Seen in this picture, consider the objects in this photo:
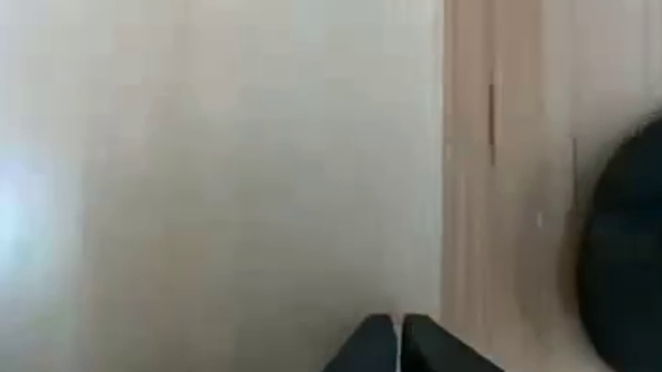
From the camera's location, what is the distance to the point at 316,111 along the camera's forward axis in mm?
109

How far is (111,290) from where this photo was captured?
9.7cm

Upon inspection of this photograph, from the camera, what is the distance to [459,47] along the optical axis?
117 mm

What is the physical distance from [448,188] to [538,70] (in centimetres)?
3.1

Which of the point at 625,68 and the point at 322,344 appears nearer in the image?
the point at 322,344

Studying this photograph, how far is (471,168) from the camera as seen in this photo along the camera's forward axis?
11.6cm

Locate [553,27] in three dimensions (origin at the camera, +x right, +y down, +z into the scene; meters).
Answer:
(0.045, -0.031, 0.123)

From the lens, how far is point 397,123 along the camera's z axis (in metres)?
0.113

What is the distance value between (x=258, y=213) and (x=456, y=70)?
0.046m

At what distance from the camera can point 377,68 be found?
0.368ft

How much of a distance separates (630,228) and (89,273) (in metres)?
0.096

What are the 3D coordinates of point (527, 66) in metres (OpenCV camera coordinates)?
(0.039, -0.023, 0.121)

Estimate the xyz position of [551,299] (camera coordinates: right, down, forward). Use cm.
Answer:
(4.4, 2.3, 11.9)

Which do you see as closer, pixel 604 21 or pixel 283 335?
pixel 283 335

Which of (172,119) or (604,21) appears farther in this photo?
(604,21)

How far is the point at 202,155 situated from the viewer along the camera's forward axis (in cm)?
10.3

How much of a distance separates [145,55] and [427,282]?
0.205ft

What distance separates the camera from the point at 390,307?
4.32 inches

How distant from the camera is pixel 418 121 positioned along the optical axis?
114 mm

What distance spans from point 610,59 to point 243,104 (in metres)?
0.076

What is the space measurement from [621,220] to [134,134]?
0.291 feet
